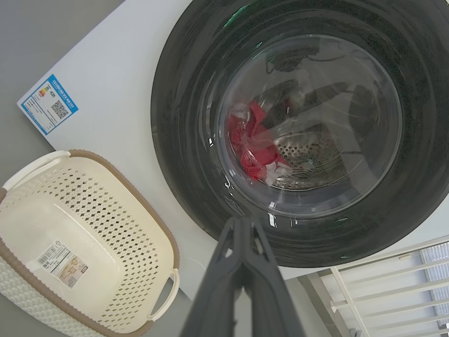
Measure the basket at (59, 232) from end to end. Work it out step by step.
Actual size ≈ 27.9 cm
Edge pixels: (7, 182), (153, 322)
Size in pixels = √((153 - 7)² + (322 - 182)²) = 202 px
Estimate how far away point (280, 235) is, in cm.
45.2
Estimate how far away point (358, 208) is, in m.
0.42
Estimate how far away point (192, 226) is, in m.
0.51
